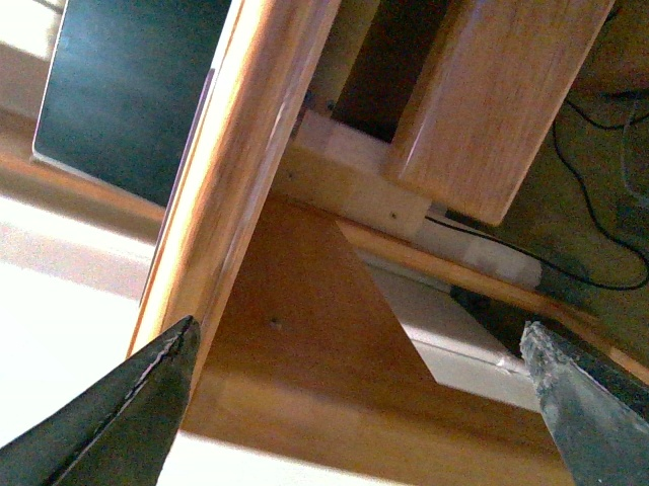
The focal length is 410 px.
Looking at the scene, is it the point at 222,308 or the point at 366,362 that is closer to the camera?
the point at 222,308

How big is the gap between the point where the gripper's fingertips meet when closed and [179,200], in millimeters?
74

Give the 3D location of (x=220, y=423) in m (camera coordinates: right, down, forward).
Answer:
(-0.046, 0.077, 0.178)

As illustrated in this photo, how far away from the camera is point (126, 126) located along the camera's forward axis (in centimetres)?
42.3

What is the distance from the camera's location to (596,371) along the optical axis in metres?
0.080

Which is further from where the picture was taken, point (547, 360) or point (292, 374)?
point (292, 374)

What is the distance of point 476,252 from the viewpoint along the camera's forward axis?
80.2cm

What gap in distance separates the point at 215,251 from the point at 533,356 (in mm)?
97

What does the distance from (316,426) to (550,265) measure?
811 mm

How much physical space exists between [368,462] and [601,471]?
140mm

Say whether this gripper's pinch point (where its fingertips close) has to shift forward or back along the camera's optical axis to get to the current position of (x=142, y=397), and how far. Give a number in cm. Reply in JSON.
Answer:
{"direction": "back", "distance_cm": 2.8}

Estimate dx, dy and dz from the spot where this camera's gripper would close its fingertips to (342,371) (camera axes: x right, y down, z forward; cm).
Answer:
(0.1, 4.4, 11.4)

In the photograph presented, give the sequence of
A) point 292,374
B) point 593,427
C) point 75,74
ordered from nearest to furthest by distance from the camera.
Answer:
point 593,427 → point 292,374 → point 75,74

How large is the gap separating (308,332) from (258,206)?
132 mm

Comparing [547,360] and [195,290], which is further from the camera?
[195,290]

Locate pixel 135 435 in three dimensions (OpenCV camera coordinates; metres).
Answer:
(-0.034, 0.034, 0.073)

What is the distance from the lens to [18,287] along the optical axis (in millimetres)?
451

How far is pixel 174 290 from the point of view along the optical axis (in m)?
0.135

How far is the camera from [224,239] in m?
0.133

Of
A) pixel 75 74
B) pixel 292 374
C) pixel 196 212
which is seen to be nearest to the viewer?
pixel 196 212

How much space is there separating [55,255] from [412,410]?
0.502m

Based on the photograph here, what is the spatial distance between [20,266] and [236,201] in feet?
1.544

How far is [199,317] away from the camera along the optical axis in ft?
0.460

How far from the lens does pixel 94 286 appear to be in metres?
0.487

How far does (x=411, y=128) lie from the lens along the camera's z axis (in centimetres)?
14.3

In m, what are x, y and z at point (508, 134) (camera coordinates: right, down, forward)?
(0.063, -0.039, 0.138)

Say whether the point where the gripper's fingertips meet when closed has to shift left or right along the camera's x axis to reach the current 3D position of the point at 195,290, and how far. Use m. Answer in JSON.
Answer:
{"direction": "left", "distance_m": 0.052}
